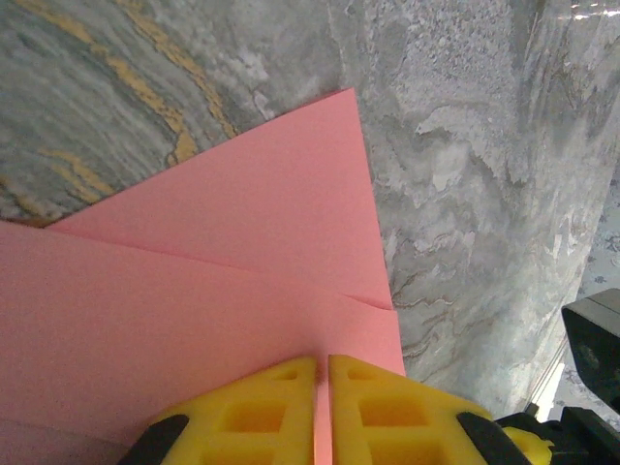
**Question:** What is the true 3D distance from the paper at 241,291 to the table at 465,145?
**Answer:** 0.095 m

**Question:** What is the true 3D distance from point 379,67 to point 599,75?
**Answer:** 0.254 m

**Question:** What is the true 3D distance from point 349,313 to point 308,108?
**Answer:** 0.052 m

**Question:** What is the true 3D distance from point 369,51 to point 161,20?
**Answer:** 0.046 m

**Question:** what is distance of point 369,51 to the camera
**Answer:** 0.081 m

**Question:** For this image, is the paper at 241,291 less than 0.2 m away from the camera?
**Answer:** Yes

**Question:** What is the depth value of point 599,75?
**Answer:** 0.253 m

